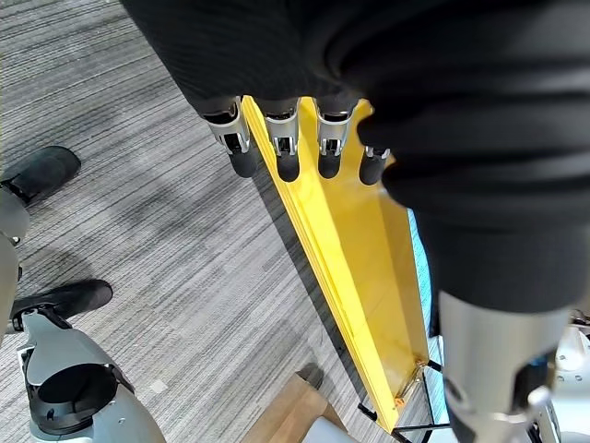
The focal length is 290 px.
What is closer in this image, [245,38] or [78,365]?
[245,38]

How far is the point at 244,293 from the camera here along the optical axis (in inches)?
33.15

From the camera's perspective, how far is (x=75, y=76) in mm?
536

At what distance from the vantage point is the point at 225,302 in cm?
80.2

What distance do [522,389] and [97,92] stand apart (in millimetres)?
736

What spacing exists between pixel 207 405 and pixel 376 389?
0.633 meters

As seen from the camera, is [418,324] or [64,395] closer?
[64,395]

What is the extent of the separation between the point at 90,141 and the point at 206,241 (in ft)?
1.026

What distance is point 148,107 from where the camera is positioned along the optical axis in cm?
61.9

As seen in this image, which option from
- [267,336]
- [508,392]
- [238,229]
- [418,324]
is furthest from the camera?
[418,324]

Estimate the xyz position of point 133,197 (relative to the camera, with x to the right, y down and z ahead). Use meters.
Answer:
(-0.360, -0.089, 0.625)

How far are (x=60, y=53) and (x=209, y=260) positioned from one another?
0.498 metres

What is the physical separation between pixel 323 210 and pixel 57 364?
57.1 cm

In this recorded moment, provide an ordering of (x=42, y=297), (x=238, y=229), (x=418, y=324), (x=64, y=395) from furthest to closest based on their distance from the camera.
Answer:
(x=418, y=324) → (x=238, y=229) → (x=42, y=297) → (x=64, y=395)

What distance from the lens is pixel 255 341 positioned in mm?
895

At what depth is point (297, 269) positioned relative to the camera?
3.180ft

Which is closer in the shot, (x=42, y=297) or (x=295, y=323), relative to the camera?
(x=42, y=297)

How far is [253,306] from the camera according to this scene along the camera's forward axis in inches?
34.25

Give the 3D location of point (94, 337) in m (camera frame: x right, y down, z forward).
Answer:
(-0.436, 0.209, 0.614)

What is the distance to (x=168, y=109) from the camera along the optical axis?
64.4 centimetres

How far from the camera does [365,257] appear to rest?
90.0 cm

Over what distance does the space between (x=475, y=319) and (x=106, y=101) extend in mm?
719

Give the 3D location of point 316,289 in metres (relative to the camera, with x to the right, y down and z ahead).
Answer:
(0.058, 0.186, 1.054)
